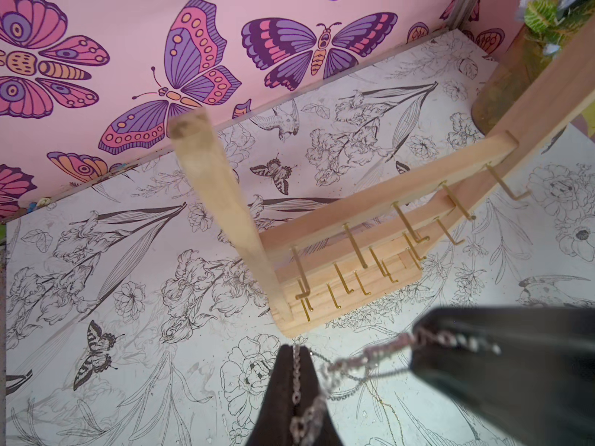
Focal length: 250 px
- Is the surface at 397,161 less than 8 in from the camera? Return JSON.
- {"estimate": false}
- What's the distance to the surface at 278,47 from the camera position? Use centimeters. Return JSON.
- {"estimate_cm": 49.6}
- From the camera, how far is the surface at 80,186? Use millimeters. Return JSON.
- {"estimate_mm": 505}
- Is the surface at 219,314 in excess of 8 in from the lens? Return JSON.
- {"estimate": true}
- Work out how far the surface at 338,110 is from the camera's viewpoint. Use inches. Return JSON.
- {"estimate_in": 21.5}
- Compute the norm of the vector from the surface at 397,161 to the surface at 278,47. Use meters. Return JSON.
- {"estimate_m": 0.318}
